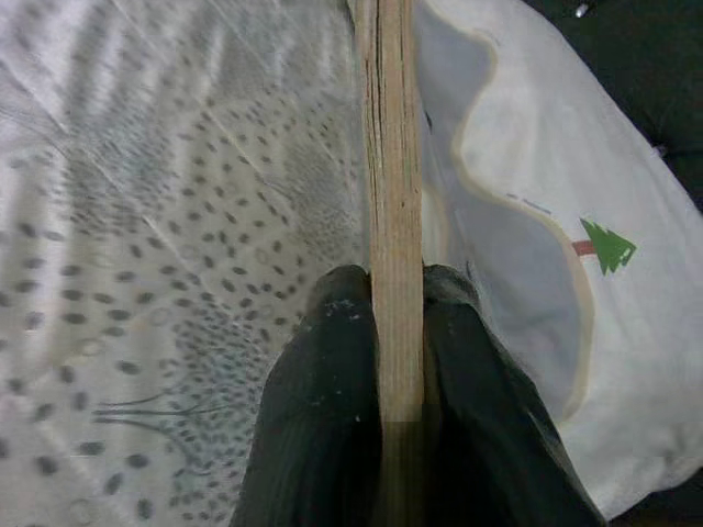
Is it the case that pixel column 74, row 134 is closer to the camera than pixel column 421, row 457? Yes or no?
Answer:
No.
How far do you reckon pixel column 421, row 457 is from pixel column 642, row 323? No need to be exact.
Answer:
~277 mm.
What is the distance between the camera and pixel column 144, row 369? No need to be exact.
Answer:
~207 mm.
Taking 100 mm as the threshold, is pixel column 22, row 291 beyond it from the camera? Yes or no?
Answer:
Yes.
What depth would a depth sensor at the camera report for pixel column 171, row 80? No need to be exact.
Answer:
~304 mm.
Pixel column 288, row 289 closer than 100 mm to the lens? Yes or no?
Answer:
No.
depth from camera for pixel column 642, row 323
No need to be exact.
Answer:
~282 mm.
